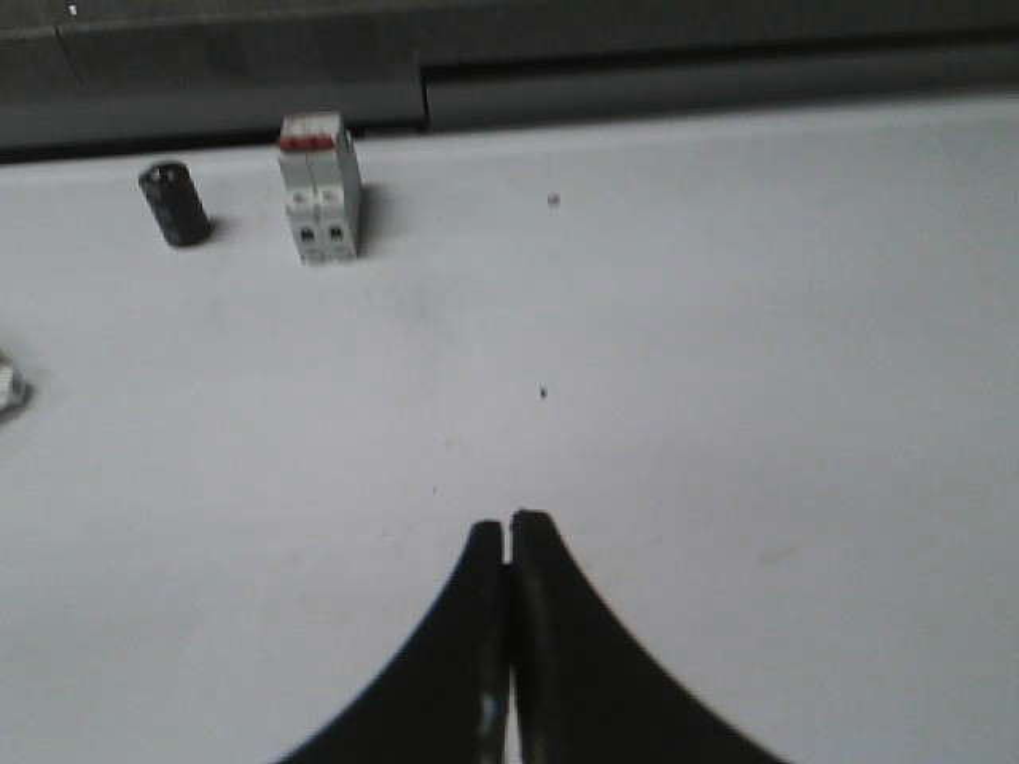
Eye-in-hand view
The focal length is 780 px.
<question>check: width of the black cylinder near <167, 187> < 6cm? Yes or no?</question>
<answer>Yes.</answer>
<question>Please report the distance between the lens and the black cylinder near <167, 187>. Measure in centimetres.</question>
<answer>About 46.7cm from the camera.</answer>
